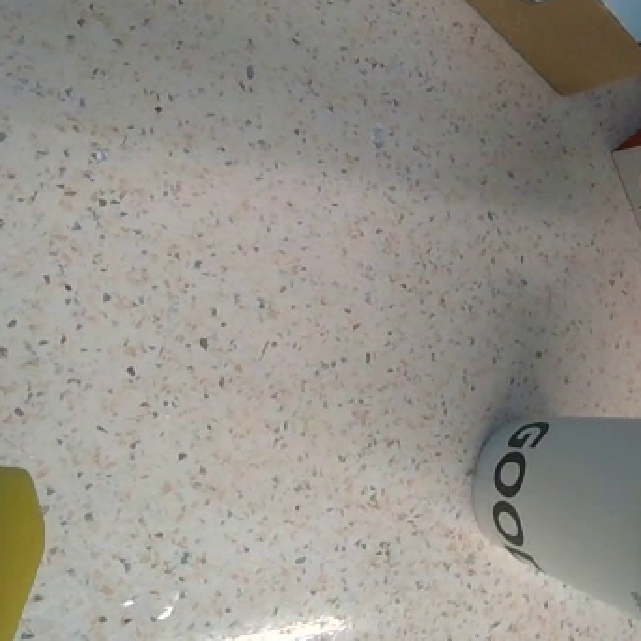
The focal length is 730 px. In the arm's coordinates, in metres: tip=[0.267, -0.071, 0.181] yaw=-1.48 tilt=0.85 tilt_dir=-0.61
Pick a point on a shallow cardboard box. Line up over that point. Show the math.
Shallow cardboard box: pixel (565, 34)
Spot straight below the gripper: (52, 405)
Error right in the image ~ 0.213 m
Error up in the image ~ 0.166 m
Image right, in the arm's axes = (cos(yaw), sin(yaw)) = (cos(-1.48), sin(-1.48)) = (0.091, -0.996)
Image up, in the arm's axes = (-sin(yaw), cos(yaw)) = (0.996, 0.091)
Move = error right * image right + error up * image up = 0.213 * (0.091, -0.996) + 0.166 * (0.996, 0.091) = (0.185, -0.197) m
Goal = tip + move = (0.267, -0.071) + (0.185, -0.197) = (0.452, -0.268) m
Length of the move = sqrt(0.185**2 + (-0.197)**2) = 0.270 m
Lined up to begin with (within 0.02 m)? 0.270 >= 0.02, so no
